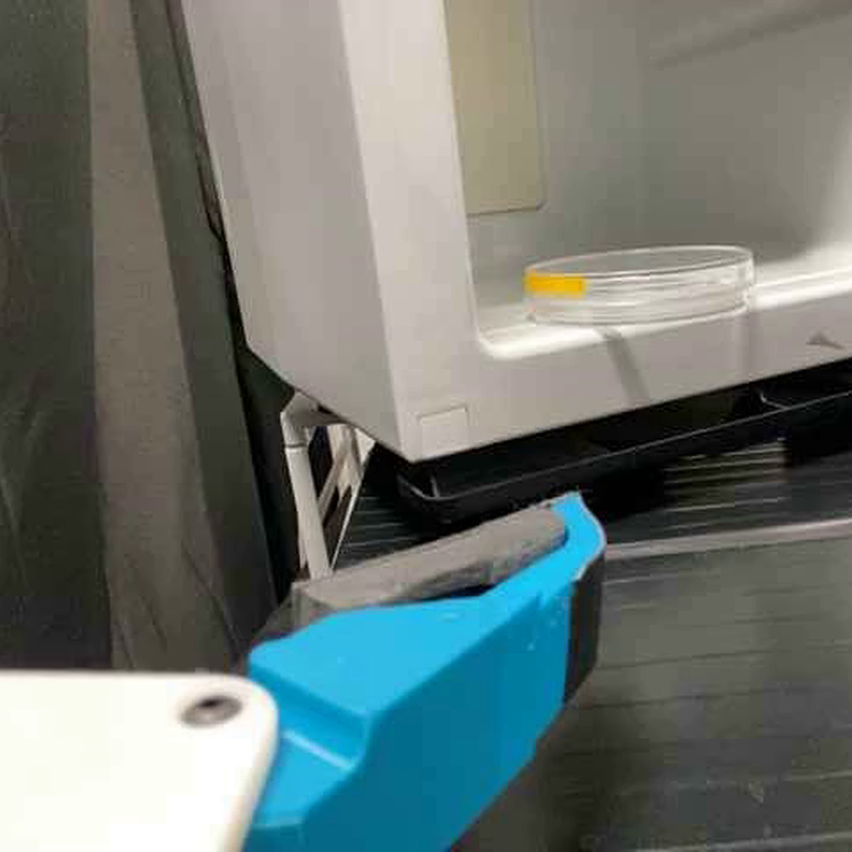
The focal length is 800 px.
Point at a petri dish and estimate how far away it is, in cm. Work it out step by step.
Location: (675, 283)
Endpoints: (526, 294), (753, 277)
Span in pixels = sqrt((753 - 526)**2 + (294 - 277)**2) = 228 px
Physical span ~ 9.1 cm
Depth = focal length * physical span / span in pixels = 800 * 9.1 / 228 = 31.9 cm
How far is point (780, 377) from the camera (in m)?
0.350
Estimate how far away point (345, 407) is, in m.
0.321
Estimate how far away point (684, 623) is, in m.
0.226
